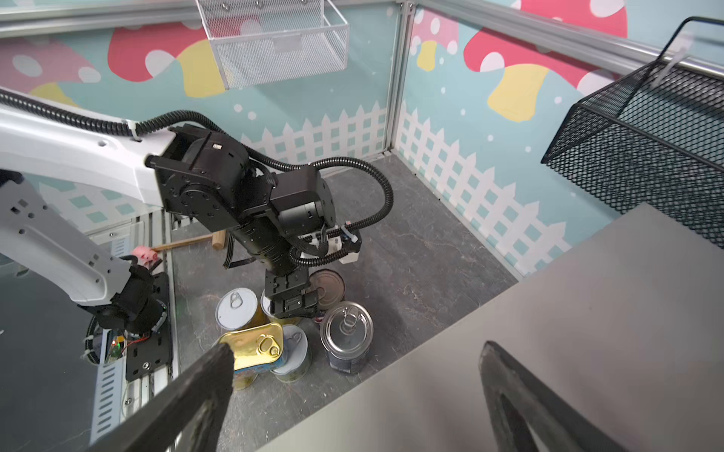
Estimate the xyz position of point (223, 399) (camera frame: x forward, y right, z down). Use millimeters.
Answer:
(88, -46, 60)

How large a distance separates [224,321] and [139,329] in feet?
0.505

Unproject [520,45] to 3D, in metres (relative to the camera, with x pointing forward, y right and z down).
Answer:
(0.476, 0.310, -0.301)

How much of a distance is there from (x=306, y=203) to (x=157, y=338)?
0.456m

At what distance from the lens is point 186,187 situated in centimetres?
23.2

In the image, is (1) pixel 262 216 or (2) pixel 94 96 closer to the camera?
(1) pixel 262 216

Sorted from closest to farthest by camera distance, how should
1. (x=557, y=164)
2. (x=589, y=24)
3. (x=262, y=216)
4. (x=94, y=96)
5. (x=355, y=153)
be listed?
(x=262, y=216)
(x=557, y=164)
(x=589, y=24)
(x=94, y=96)
(x=355, y=153)

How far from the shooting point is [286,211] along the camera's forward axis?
0.278 m

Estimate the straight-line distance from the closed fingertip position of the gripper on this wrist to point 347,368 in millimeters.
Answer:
383

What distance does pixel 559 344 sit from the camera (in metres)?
0.172

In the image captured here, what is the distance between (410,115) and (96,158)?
76.1 centimetres

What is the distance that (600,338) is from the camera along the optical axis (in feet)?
0.573

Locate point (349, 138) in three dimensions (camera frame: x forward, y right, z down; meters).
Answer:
(0.865, -0.022, -0.250)

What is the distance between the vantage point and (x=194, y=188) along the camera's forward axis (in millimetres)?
230

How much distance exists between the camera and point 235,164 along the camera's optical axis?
262mm

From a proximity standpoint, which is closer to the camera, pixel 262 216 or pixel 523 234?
pixel 262 216

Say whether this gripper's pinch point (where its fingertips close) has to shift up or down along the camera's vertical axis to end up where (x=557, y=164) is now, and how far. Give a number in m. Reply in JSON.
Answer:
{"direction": "up", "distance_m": 0.112}

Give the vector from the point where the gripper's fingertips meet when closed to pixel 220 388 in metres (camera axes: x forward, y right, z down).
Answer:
(-0.008, -0.046, 0.005)

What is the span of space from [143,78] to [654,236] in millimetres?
810

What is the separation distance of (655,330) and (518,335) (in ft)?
0.327

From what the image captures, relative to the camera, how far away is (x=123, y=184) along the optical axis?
0.231 metres

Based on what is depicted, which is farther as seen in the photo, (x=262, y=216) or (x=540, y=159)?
(x=540, y=159)

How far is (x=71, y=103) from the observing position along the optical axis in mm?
488

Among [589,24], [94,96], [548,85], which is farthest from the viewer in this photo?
[94,96]

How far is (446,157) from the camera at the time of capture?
733 millimetres

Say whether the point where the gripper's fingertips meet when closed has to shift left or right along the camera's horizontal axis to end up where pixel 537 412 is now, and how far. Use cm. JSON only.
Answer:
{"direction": "right", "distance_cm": 4.8}

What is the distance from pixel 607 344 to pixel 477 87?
21.74 inches
